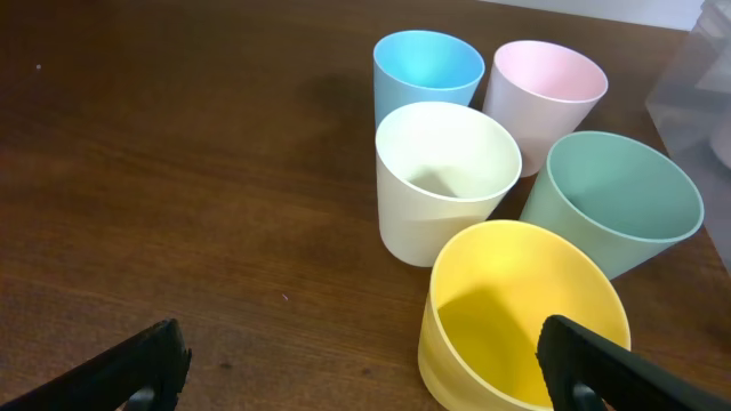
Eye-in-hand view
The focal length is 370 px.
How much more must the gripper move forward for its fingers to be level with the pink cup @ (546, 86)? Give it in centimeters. 22.9
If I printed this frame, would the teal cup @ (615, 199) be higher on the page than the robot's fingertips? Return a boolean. true
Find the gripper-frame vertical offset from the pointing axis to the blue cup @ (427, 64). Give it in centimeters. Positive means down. -4.5
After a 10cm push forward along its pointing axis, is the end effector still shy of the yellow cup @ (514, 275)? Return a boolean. false
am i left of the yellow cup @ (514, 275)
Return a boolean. true
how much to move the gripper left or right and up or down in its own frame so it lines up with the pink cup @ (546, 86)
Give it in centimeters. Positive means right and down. [14.0, -3.0]
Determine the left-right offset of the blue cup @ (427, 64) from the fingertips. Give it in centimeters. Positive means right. 4.7
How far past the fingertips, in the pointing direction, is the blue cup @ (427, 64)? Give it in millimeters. 234
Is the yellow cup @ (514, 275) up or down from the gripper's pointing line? down
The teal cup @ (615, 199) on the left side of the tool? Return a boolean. false
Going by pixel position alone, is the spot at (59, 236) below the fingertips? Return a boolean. false
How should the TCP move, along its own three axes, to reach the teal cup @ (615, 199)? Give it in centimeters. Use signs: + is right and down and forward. [15.6, 2.5, 13.8]
